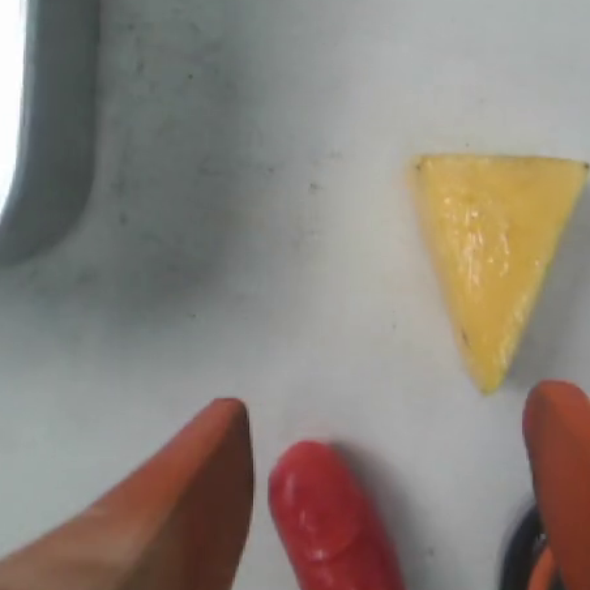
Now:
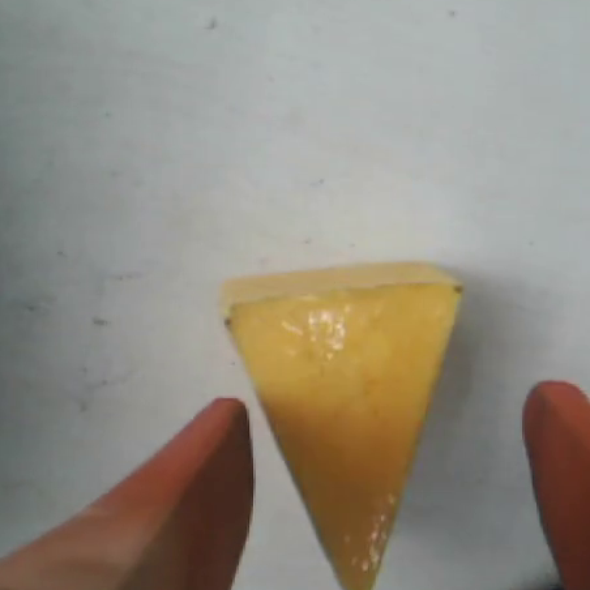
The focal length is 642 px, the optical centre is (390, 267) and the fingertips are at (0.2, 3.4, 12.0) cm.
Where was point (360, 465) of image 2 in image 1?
[500, 286]
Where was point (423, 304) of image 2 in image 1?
[559, 174]
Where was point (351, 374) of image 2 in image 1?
[500, 220]
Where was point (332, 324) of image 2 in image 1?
[491, 180]
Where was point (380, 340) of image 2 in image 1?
[525, 197]
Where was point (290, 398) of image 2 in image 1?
[455, 230]
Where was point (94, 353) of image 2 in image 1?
[307, 209]
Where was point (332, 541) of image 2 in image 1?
[472, 339]
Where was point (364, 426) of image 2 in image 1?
[506, 259]
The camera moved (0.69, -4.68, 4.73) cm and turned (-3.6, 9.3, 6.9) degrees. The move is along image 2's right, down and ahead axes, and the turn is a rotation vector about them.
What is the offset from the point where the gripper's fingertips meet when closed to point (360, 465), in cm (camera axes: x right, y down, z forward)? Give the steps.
Same point in image 1: (500, 286)
Lens distortion: small
Corrected for the turn = (500, 286) rotated by (3.6, -9.3, -6.9) degrees = (394, 239)
Disparity in y = 239 - 465 = -226 px
Pixels from centre = 239 - 267 = -28 px
Depth = (focal length * move down - pixels from centre * move ahead) / disparity = (642 * (-4.68) - (-28) * 4.73) / (-226) = (-3004.56 - (-132.44)) / (-226) = -2872.12 / (-226) = 12.7 cm
Right of the camera = (x - centre x) * depth / focal length = (360 - 390) * 12.7 / 642 = -0.6 cm
Down from the camera = (y - centre y) * depth / focal length = (465 - 267) * 12.7 / 642 = 3.9 cm
Offset = (right, down, depth) - fingertips = (-0.6, 3.9, 12.7) - (0.2, 3.4, 12.0) = (-0.8, 0.5, 0.7) cm
Between the fingers? yes
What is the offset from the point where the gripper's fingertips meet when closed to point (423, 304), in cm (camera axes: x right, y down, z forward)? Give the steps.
Same point in image 1: (559, 174)
Lens distortion: small
Corrected for the turn = (559, 174) rotated by (3.6, -9.3, -6.9) degrees = (438, 122)
Disparity in y = 122 - 304 = -182 px
Pixels from centre = 122 - 267 = -145 px
Depth = (focal length * move down - pixels from centre * move ahead) / disparity = (642 * (-4.68) - (-145) * 4.73) / (-182) = (-3004.56 - (-685.85)) / (-182) = -2318.71 / (-182) = 12.7 cm
Right of the camera = (x - centre x) * depth / focal length = (423 - 390) * 12.7 / 642 = 0.7 cm
Down from the camera = (y - centre y) * depth / focal length = (304 - 267) * 12.7 / 642 = 0.7 cm
Offset = (right, down, depth) - fingertips = (0.7, 0.7, 12.7) - (0.2, 3.4, 12.0) = (0.5, -2.7, 0.7) cm
Between the fingers? no
